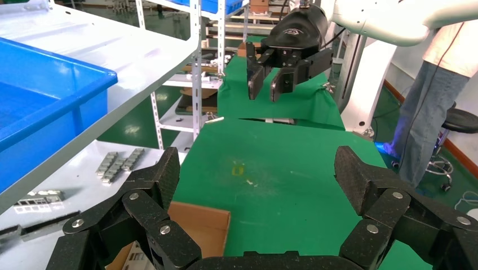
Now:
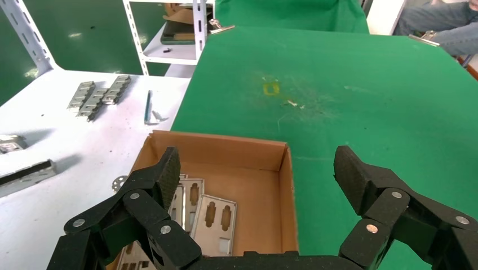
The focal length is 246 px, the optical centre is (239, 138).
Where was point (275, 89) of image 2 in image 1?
[240, 171]
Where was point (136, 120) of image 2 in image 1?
hidden
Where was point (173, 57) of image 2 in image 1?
[182, 126]
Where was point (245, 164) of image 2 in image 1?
[205, 224]
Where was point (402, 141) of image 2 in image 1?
[318, 215]
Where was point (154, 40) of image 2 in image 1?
[170, 111]
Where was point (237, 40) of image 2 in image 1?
[222, 130]
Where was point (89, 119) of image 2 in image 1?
[110, 181]
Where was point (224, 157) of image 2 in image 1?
[191, 218]
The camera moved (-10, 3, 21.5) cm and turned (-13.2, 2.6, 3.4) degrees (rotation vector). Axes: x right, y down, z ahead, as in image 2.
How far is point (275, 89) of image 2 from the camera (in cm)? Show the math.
Match in image 1: (240, 171)
Lens distortion: small
Without the rotation = (240, 171) rotated by (13.2, -2.6, -3.4) degrees = (229, 114)
Shift in x = 229 - 275 = -46 px
Pixels from centre = 229 - 239 = -10 px
Depth = (focal length * move right - pixels from centre * move ahead) / shift = (246 * (-10) - (-10) * 21.5) / (-46) = (-2460 - (-215)) / (-46) = -2245 / (-46) = 48.8 cm
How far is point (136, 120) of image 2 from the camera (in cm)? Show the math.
Match in image 1: hidden, so can't triangulate
Depth by eye ~ 57.9 cm
